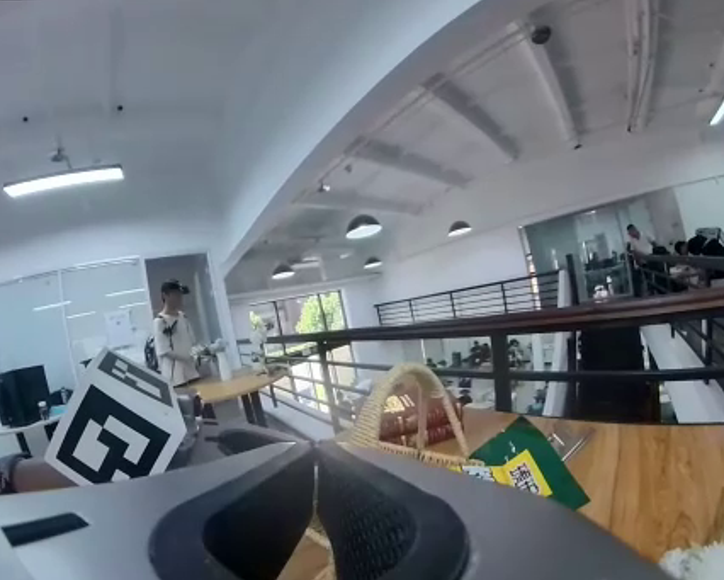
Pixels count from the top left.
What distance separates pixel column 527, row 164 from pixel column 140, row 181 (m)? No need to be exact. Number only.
6.6

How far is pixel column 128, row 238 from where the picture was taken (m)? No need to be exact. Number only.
2.4

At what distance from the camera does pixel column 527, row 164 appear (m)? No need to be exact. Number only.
4.6

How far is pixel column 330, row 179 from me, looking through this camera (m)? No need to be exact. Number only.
4.1

